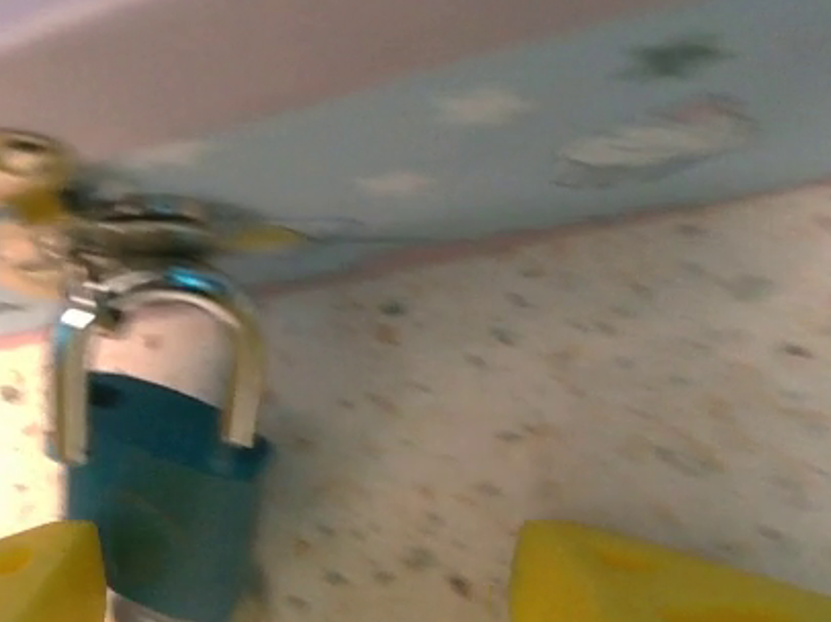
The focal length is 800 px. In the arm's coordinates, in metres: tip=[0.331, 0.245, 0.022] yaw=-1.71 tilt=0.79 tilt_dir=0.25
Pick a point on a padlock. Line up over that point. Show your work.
Padlock: pixel (164, 467)
Spot straight below the gripper: (340, 555)
Error right in the picture ~ -0.012 m
Error up in the picture ~ 0.010 m
Picture right, in the arm's axes = (cos(yaw), sin(yaw)) = (cos(-1.71), sin(-1.71)) = (-0.139, -0.990)
Picture up, in the arm's axes = (-sin(yaw), cos(yaw)) = (0.990, -0.139)
Move = error right * picture right + error up * picture up = -0.012 * (-0.139, -0.990) + 0.010 * (0.990, -0.139) = (0.012, 0.010) m
Goal = tip + move = (0.331, 0.245) + (0.012, 0.010) = (0.343, 0.255) m
Length of the move = sqrt(0.012**2 + 0.010**2) = 0.016 m
Lined up to begin with (within 0.02 m)? 0.016 < 0.02, so yes
